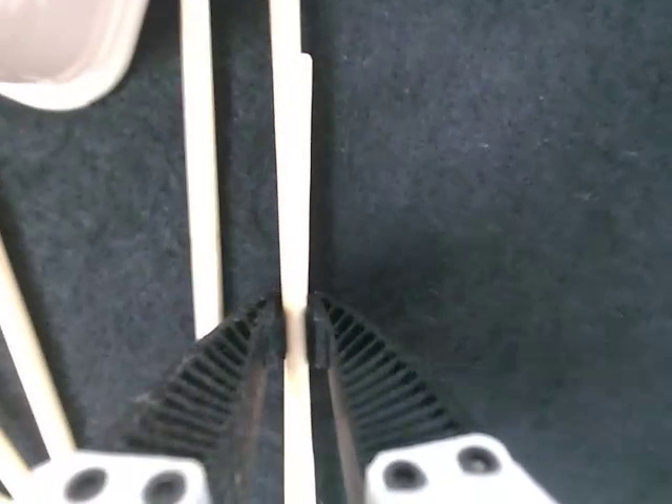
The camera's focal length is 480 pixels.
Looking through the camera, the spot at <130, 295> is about 0.12 meters away.
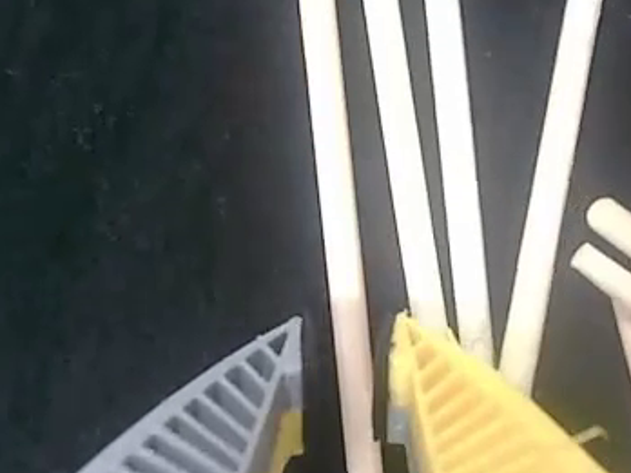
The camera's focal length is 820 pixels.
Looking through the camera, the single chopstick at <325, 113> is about 0.14 meters away.
